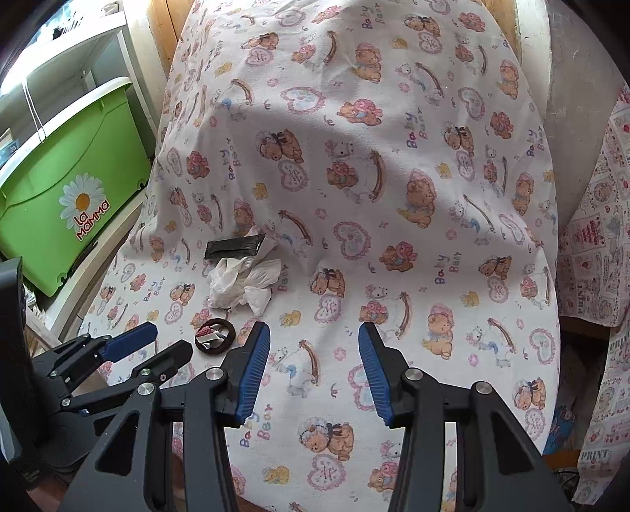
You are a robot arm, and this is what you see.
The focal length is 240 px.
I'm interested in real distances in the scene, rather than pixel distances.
- Q: distance between pixel <197, 202> and pixel <394, 411>? A rough figure will do.
- Approx. 26 centimetres.
- Q: distance between pixel <471, 159> and pixel <508, 356>? A rough figure will do.
- Approx. 17 centimetres.
- Q: distance between pixel <509, 213> and pixel <291, 73>? A rough figure will do.
- Approx. 24 centimetres.
- How far is pixel <291, 73> from me, looking through this camera? A rough figure will do.
- Approx. 15 centimetres.
- Pixel <394, 411> vs pixel <197, 202>: is the first one farther from the camera? (yes/no)
- No.
- I'm trying to figure out how much farther back pixel <509, 213> is than pixel <508, 356>. Any idea? A rough figure will do.
- Approx. 4 centimetres.
- How far into the scene is pixel <471, 159>, counting from the camera? A rough figure will do.
- Approx. 17 centimetres.
